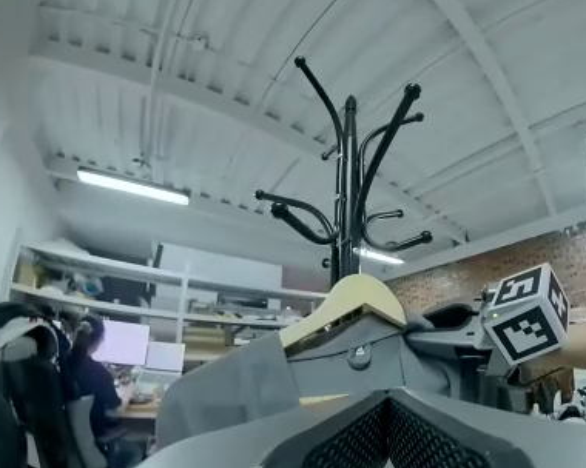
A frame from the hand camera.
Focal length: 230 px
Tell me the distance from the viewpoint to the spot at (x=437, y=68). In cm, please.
123.0 cm
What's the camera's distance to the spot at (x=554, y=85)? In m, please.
0.889 m
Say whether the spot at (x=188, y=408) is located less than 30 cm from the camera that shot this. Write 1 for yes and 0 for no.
1
